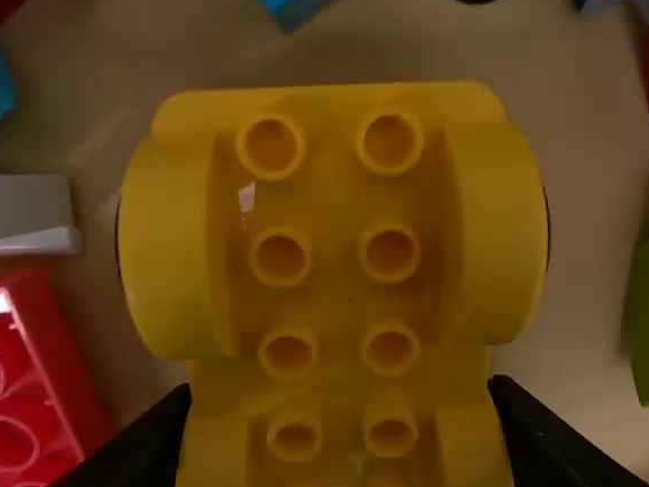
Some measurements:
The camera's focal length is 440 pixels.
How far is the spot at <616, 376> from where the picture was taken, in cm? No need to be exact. 10
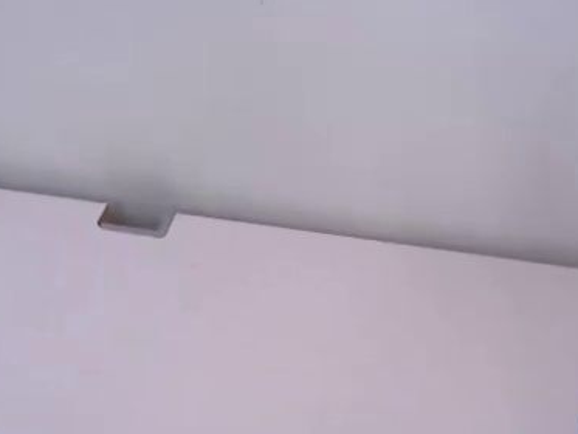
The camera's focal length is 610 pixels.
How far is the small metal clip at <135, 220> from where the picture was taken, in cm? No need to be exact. 57
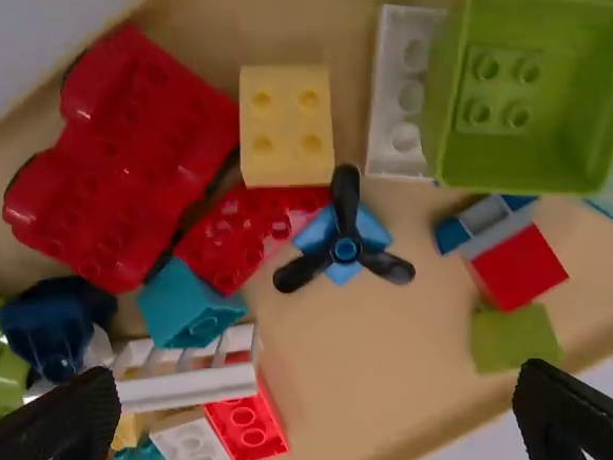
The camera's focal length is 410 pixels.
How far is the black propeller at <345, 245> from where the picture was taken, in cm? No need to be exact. 17
